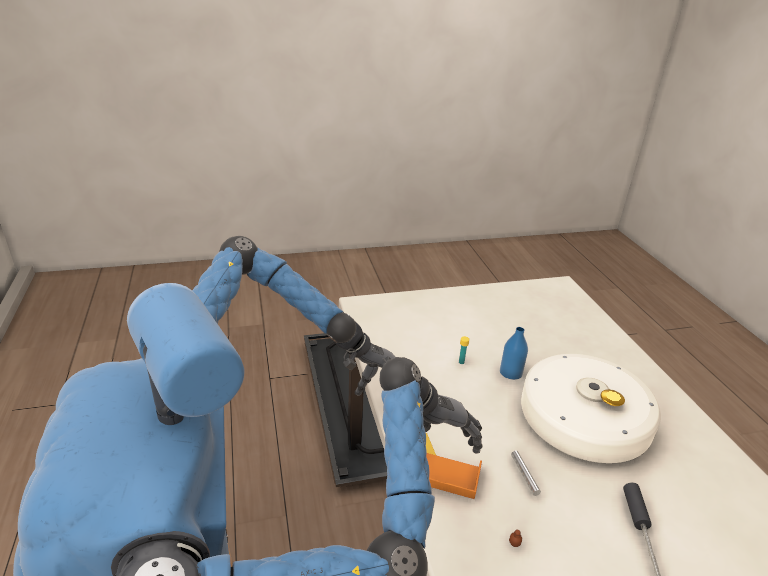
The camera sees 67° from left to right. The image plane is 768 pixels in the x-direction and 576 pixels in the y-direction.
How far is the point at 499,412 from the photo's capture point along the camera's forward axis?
5.106 ft

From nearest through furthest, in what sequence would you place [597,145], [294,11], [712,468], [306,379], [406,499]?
[406,499] → [712,468] → [306,379] → [294,11] → [597,145]

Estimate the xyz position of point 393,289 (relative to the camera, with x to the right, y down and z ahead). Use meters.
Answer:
(0.056, 0.009, 3.418)

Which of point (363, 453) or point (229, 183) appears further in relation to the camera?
point (229, 183)

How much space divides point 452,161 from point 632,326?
146.5 centimetres

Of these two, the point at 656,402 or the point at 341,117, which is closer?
the point at 656,402

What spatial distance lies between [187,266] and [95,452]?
9.364 feet

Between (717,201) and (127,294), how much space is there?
11.264ft

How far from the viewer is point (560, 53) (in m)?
3.462

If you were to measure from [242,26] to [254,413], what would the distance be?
1.958 meters

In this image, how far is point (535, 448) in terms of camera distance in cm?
145.3

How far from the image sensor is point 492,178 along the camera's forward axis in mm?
3801

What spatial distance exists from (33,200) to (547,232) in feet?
10.681

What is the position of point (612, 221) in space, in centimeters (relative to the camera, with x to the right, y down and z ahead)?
(168.0, -48.9, 423.5)

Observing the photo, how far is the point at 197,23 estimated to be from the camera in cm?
291.5

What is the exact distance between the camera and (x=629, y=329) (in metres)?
3.182

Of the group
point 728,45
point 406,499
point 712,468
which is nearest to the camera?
point 406,499

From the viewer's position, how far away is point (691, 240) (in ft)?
11.761

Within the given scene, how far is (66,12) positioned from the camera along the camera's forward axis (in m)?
2.758

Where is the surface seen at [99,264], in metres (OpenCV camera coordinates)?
(-1.707, -0.141, 3.458)

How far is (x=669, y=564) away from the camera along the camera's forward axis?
119.9cm

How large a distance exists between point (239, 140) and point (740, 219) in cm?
285.0

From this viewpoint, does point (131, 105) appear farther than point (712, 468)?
Yes
